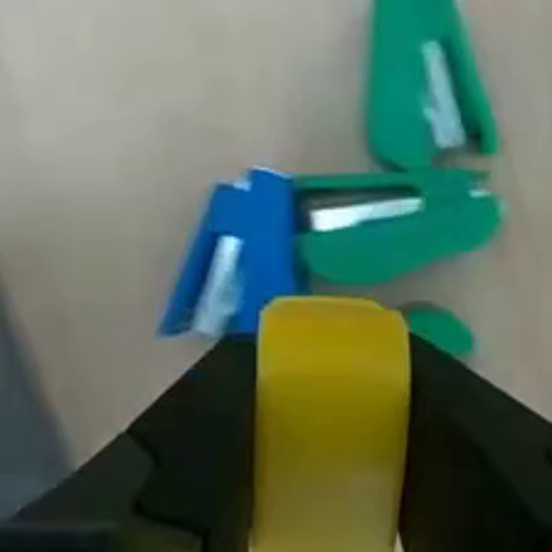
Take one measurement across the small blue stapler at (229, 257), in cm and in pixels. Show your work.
Physical span ≈ 2.3 cm
Opposite edges: (190, 242), (299, 284)
Span in pixels = √((299 - 190)² + (284 - 242)²) = 117 px
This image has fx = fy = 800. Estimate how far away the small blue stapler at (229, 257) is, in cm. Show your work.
Depth = focal length × physical span / span in pixels = 800 × 2.3 / 117 = 15.7 cm
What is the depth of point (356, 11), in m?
0.171
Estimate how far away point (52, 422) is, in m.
0.182
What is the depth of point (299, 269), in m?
0.159
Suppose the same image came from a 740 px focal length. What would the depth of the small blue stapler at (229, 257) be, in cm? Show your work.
Depth = focal length × physical span / span in pixels = 740 × 2.3 / 117 = 14.5 cm
